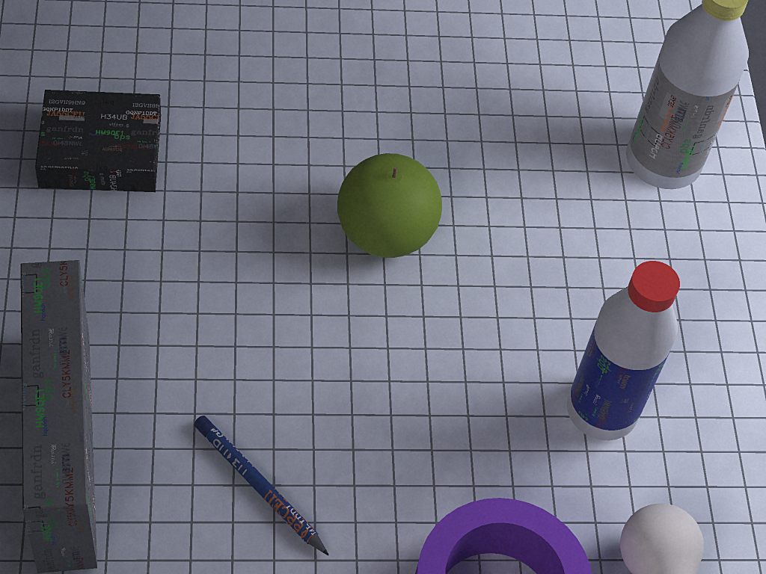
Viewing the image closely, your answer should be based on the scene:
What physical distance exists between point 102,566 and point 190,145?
1.141 feet

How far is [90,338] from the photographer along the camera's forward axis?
1.120 metres

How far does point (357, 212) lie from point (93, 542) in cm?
29.9

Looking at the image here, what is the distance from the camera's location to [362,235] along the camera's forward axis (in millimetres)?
1138

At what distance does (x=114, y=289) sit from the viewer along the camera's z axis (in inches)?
45.05

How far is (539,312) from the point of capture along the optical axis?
3.822 ft

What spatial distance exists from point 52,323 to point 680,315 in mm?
457

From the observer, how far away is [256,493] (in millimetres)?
1066

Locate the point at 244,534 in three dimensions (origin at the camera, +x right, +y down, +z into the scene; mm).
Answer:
(-91, 163, 1050)

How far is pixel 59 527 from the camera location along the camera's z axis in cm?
96.9

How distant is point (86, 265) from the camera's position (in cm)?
115.3

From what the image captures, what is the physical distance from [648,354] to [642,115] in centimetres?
25.6

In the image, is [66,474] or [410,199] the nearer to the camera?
[66,474]

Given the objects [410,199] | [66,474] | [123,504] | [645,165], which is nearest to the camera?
[66,474]

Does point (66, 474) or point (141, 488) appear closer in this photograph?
point (66, 474)

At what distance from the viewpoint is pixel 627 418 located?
3.570ft

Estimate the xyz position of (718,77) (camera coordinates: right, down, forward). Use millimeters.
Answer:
(237, -148, 1129)

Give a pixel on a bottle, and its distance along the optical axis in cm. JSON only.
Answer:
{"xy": [625, 353], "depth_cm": 101.7}
